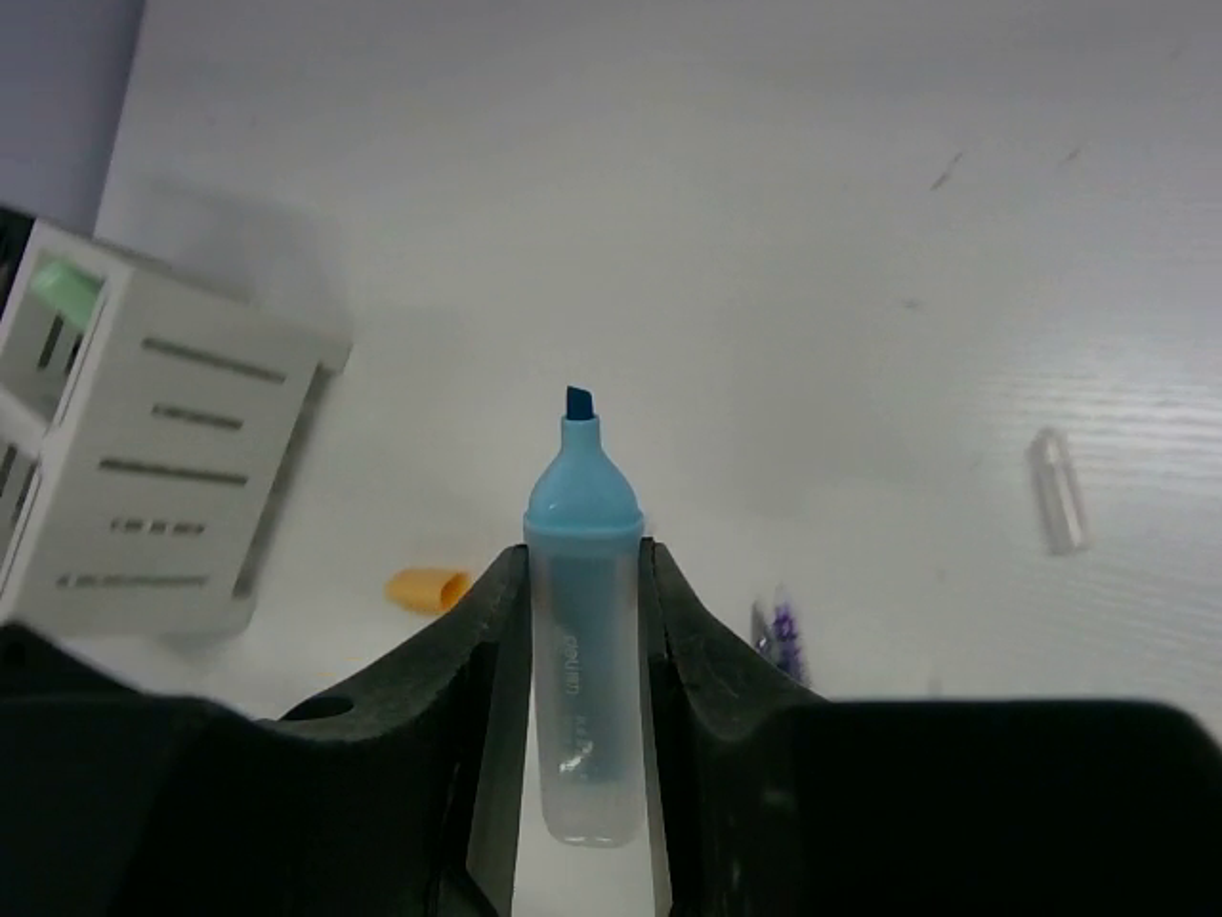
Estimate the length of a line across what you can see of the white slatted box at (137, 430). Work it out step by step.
Physical span ≈ 18.3 cm
Edge pixels: (63, 632), (192, 285)
Span in pixels = √((192 − 63)² + (632 − 285)²) = 370 px
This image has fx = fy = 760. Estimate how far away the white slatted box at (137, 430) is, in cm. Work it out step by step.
Depth = focal length × physical span ÷ span in pixels = 760 × 18.3 ÷ 370 = 37.6 cm
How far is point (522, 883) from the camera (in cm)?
34.9
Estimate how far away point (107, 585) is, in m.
0.38
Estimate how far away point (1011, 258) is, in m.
0.28
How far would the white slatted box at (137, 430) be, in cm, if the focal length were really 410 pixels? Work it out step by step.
Depth = focal length × physical span ÷ span in pixels = 410 × 18.3 ÷ 370 = 20.3 cm
